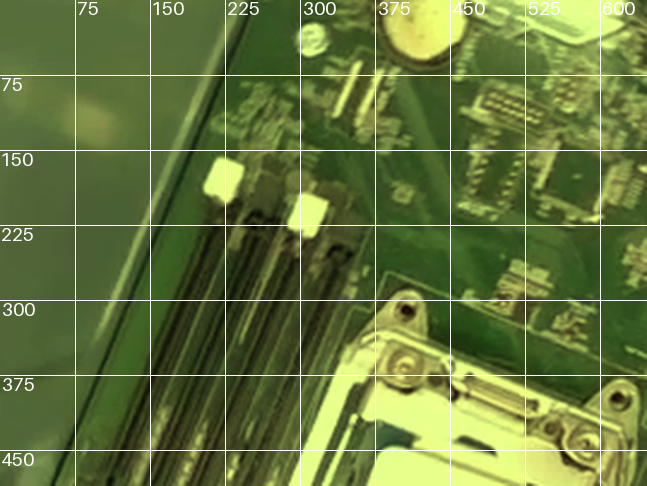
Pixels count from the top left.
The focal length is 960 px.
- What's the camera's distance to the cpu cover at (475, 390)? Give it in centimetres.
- 22.3 cm.
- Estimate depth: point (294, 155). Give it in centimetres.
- 23.4 cm.
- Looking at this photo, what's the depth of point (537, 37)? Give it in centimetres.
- 22.9 cm.
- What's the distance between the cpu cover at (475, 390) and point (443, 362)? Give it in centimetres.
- 1.0 cm.
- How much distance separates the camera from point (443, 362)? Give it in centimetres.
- 22.4 cm.
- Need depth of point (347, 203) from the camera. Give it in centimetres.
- 23.2 cm.
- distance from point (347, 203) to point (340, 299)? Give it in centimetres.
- 2.3 cm.
